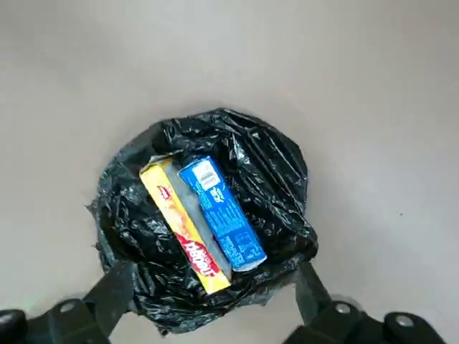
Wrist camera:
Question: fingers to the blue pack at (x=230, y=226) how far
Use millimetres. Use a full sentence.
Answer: The distance from the fingertips to the blue pack at (x=230, y=226) is 252 millimetres.

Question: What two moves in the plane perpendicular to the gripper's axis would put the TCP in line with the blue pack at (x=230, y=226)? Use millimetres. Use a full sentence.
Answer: In the gripper's frame, pointing the fingers straight at the blue pack at (x=230, y=226) calls for a shift of 4 millimetres to the right and 54 millimetres down.

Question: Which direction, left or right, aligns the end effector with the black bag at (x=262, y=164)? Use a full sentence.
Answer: Relative to my fingers, the black bag at (x=262, y=164) is on my right.

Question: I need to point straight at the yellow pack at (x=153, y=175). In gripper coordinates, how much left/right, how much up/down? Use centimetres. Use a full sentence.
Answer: The alignment correction needed for the yellow pack at (x=153, y=175) in the tool frame is 9.5 centimetres to the left and 2.5 centimetres up.

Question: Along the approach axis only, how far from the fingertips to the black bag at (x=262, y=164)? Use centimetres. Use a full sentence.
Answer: The fingertips would come level with the black bag at (x=262, y=164) after a forward move of 25.0 centimetres.

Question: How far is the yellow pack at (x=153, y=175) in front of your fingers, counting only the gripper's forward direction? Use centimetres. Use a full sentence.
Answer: The along-axis distance from the fingertips to the yellow pack at (x=153, y=175) works out to 21.0 centimetres.

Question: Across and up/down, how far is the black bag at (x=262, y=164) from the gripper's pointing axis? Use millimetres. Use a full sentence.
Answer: In the tool frame, pointing the fingers straight at the black bag at (x=262, y=164) calls for a shift of 49 millimetres to the right and 36 millimetres up.

